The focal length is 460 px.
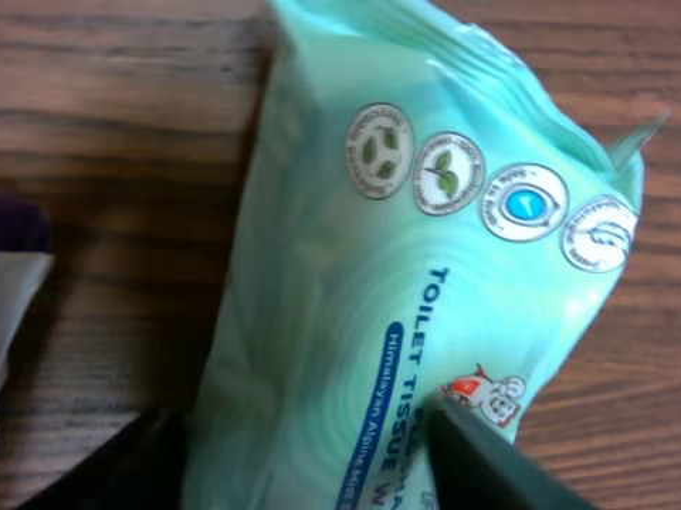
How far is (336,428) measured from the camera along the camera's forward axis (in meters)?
0.079

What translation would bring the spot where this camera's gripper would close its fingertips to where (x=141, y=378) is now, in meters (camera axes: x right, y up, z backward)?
(-0.037, 0.007, -0.005)

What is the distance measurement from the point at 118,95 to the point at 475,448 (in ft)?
0.300

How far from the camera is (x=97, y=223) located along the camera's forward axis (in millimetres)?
92

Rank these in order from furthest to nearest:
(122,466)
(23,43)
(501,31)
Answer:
1. (501,31)
2. (23,43)
3. (122,466)

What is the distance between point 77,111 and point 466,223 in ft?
0.254

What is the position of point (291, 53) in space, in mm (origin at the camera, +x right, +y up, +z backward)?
(-9, 36, -80)

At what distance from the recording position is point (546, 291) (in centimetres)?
8.3

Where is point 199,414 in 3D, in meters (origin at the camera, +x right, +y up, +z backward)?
(-0.029, -0.033, -0.094)

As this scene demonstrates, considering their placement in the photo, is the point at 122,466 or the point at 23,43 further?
the point at 23,43

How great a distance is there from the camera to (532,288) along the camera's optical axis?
3.26 inches

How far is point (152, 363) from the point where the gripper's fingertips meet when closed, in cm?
3.6

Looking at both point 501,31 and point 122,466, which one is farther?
point 501,31

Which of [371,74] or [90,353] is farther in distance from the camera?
[90,353]

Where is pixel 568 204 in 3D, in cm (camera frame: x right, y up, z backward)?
(3.8, 0.8, -8.0)

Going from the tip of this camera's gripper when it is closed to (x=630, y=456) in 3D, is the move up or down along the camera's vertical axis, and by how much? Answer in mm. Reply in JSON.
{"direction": "down", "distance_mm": 23}

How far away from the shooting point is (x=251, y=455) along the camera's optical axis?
0.084 metres

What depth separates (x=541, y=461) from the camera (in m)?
0.129

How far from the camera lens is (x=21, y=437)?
0.096m

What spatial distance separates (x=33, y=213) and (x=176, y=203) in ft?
0.087

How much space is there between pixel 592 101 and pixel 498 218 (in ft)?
0.184

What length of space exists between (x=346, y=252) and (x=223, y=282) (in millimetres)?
36

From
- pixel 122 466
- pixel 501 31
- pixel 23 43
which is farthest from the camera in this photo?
pixel 501 31

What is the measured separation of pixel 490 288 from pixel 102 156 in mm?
79

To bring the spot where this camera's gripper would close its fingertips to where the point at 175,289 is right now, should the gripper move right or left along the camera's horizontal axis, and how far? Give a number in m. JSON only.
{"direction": "left", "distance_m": 0.029}

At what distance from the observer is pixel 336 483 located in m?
0.081

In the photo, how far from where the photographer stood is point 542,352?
8.7cm
